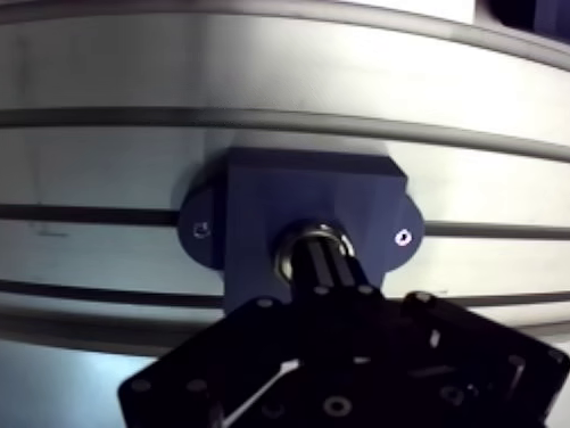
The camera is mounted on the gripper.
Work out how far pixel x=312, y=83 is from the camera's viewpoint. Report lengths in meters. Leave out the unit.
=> 0.18
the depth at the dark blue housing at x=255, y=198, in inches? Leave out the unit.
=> 7
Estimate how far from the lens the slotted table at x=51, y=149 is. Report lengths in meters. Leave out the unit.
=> 0.18
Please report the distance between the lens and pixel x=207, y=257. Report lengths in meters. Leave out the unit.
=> 0.20
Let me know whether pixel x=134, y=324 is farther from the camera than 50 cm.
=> no
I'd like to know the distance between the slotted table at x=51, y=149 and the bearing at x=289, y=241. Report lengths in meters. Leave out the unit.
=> 0.12
